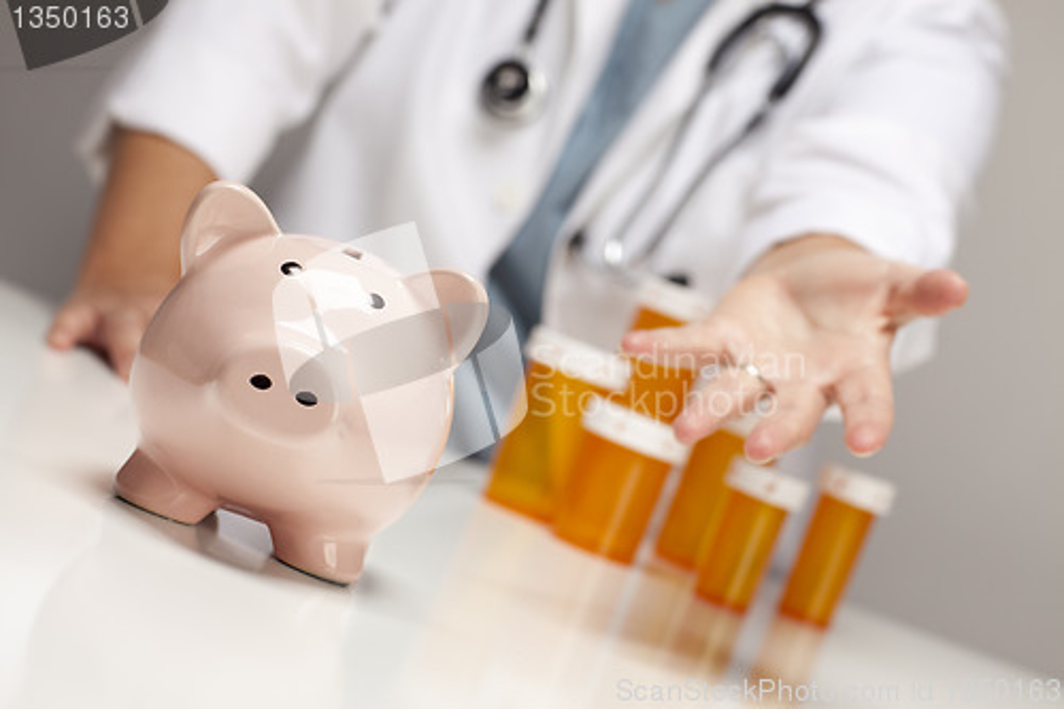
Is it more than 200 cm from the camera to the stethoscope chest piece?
no
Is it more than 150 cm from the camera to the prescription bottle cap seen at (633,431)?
no
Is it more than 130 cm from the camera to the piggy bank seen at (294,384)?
no
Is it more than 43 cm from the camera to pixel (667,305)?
yes
